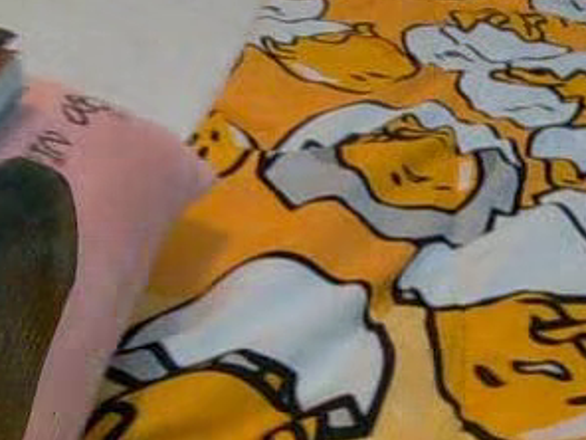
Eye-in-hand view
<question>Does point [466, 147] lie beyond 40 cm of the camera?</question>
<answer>yes</answer>
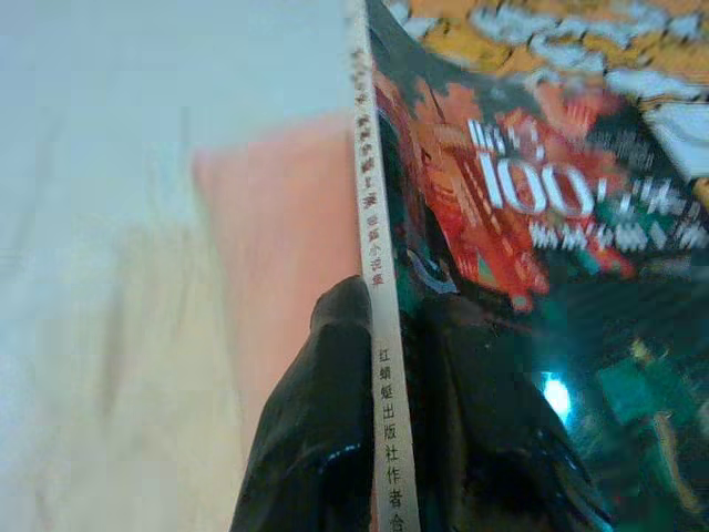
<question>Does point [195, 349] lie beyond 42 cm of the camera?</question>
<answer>no</answer>
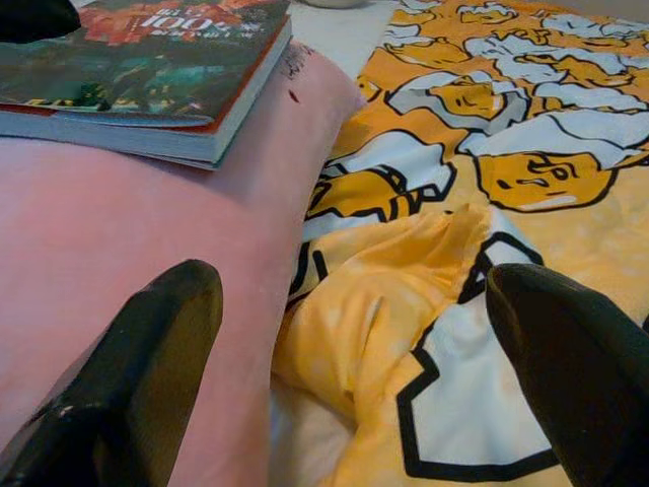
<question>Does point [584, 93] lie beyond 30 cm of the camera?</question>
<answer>yes</answer>
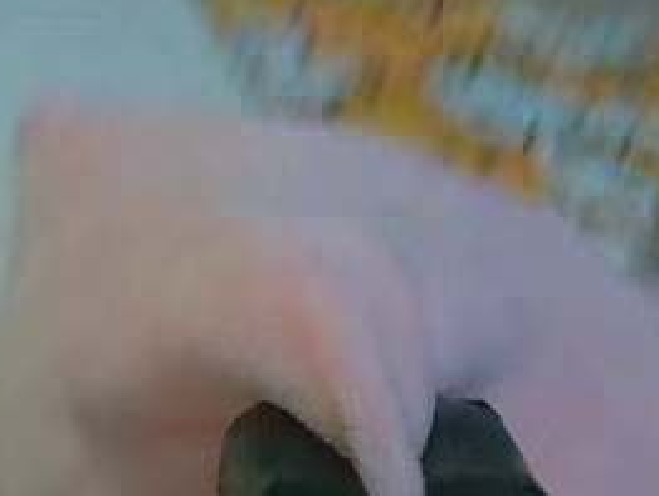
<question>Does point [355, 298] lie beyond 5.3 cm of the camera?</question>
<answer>yes</answer>
